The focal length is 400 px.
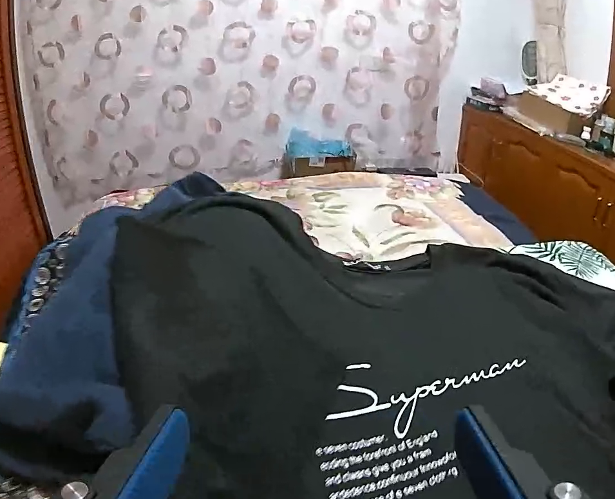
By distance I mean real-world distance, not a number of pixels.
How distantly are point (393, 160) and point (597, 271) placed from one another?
1733 millimetres

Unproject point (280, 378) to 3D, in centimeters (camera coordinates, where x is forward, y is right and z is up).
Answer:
(24.2, -1.7, -8.1)

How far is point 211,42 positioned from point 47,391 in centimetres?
190.0

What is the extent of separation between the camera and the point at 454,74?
196.5 centimetres

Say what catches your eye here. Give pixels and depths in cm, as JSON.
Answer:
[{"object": "circle-print curtain", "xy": [234, 58], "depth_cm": 175.1}, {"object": "navy garment", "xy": [73, 341], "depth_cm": 20.8}, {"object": "wooden cabinet", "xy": [588, 193], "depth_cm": 128.8}]

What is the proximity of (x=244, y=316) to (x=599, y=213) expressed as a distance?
5.083 ft

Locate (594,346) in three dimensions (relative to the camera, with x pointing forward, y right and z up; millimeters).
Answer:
(322, 294, -87)

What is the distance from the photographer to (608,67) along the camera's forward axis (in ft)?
4.510

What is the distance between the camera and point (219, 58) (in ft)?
5.685

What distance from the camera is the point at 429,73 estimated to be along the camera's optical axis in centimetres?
191.3

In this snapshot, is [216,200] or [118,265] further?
[216,200]

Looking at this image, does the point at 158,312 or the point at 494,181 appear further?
the point at 494,181

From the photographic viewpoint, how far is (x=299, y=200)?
4.073ft

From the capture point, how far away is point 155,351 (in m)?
0.185

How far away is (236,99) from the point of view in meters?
1.850

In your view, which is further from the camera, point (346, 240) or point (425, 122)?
point (425, 122)

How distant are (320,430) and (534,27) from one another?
8.273ft

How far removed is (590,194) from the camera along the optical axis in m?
1.282
